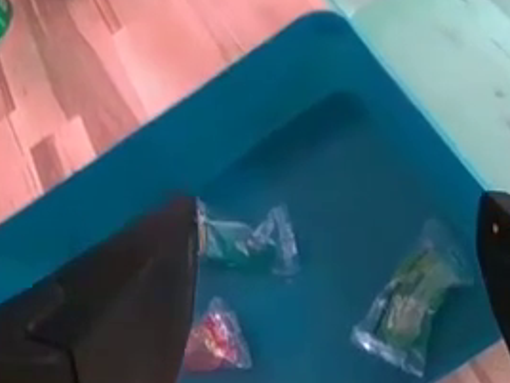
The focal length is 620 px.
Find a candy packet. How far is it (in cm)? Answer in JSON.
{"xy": [392, 332], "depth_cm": 30.1}
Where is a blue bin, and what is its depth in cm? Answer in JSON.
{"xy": [303, 134], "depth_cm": 37.7}
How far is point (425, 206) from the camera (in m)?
0.333
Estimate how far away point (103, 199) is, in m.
0.357
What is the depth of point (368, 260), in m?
0.332
